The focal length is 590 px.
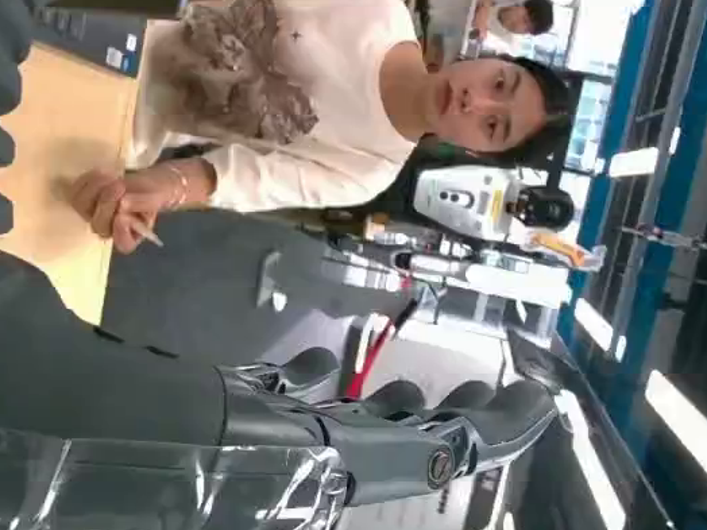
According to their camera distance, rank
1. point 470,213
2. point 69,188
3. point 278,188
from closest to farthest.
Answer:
point 69,188 < point 278,188 < point 470,213

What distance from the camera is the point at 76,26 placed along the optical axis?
0.533 m

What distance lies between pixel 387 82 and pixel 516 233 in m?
1.439

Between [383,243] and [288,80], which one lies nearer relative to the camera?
[288,80]

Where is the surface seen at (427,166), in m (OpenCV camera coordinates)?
(0.294, -0.390, 2.283)

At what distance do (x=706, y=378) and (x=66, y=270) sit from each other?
3.391 meters

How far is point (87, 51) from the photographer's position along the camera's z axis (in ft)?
1.829

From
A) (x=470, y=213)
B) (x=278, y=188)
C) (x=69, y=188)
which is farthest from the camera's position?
(x=470, y=213)

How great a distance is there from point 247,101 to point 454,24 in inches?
94.14

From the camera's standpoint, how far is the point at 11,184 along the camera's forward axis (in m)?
0.535

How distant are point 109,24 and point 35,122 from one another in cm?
11.9

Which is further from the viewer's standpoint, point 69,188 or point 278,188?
point 278,188

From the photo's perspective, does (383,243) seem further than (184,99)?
Yes

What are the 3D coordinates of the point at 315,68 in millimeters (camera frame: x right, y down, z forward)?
(-60, -319, 942)

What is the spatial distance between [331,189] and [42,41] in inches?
20.51

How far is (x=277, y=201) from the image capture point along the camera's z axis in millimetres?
947

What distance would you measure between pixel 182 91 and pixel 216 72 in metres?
0.080

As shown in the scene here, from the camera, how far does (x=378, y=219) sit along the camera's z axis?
2489 millimetres

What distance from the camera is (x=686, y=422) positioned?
2.845 m

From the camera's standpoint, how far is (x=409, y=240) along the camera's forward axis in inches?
96.99

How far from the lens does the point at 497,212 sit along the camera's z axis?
2.207 meters

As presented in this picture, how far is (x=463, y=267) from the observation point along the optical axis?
235.3 cm

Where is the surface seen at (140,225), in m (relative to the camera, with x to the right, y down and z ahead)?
(-0.222, -0.042, 0.635)
